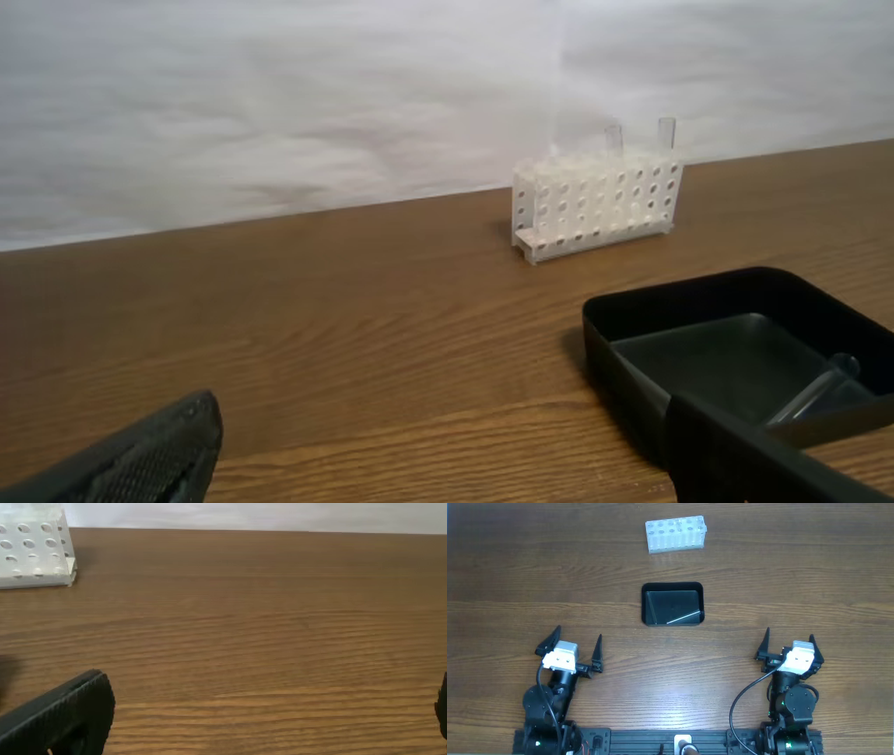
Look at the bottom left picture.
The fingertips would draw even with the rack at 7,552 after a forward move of 28.5 cm.
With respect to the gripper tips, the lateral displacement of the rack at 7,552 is 31.6 cm left.
